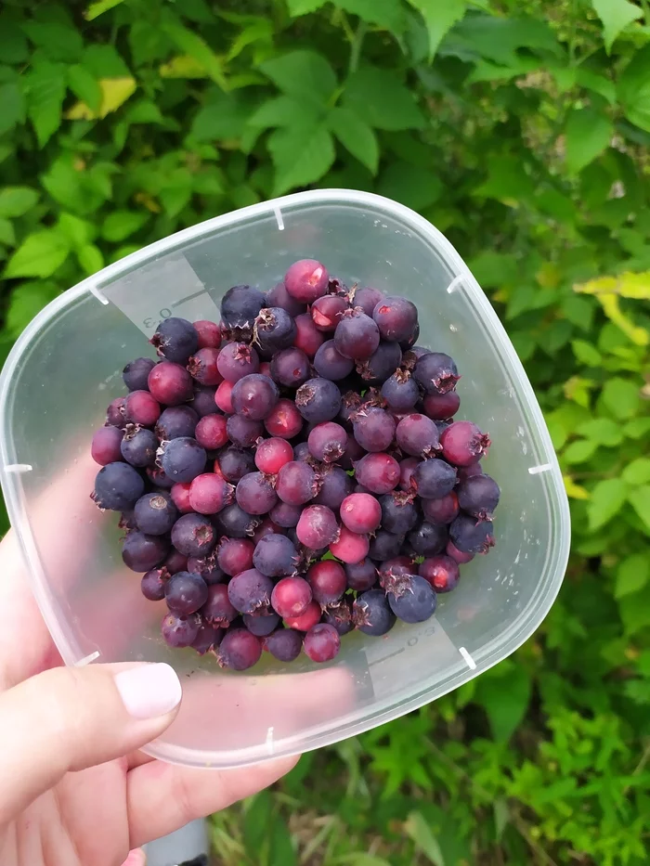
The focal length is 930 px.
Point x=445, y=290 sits 24 cm from the camera.
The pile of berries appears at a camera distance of 21 cm.
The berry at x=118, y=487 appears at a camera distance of 22 cm.
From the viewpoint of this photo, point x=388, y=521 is 21 cm away.
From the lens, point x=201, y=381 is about 23 cm away.
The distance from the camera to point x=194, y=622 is 22 cm.
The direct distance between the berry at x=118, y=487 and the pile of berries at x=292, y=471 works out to 4 cm.
